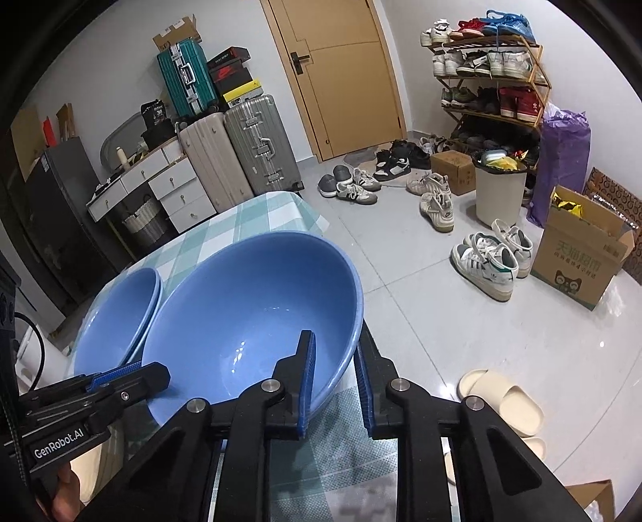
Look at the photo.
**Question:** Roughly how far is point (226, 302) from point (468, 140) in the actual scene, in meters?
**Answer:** Estimated: 1.627 m.

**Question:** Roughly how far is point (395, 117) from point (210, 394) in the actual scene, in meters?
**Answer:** Estimated: 2.736 m.

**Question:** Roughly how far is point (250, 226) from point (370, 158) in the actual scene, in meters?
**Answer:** Estimated: 1.904 m.

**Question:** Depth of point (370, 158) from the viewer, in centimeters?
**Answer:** Around 203.0 cm.

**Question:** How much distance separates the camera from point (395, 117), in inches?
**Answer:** Point (395, 117) sits about 83.5 in away.

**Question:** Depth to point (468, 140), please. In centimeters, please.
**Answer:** Looks like 119.9 cm.

